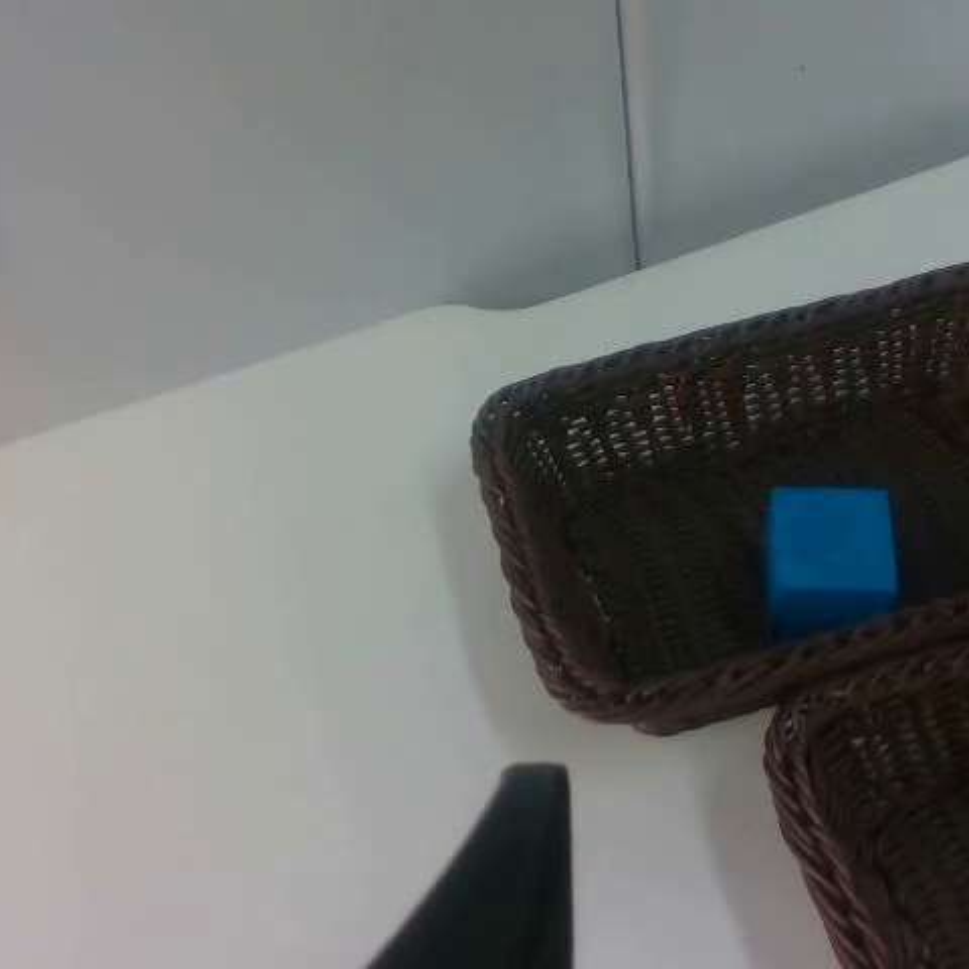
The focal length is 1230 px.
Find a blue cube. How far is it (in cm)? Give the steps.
Location: (832, 566)
Edge pixels: (768, 564), (895, 564)
Span in the image = 895 - 768 = 127 px
Physical span: about 5.1 cm
Distance from the camera = focal length * physical span / span in the image = 1230 * 5.1 / 127 = 49.4 cm
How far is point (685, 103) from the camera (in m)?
0.71
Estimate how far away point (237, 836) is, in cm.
51.9
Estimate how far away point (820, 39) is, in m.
0.72
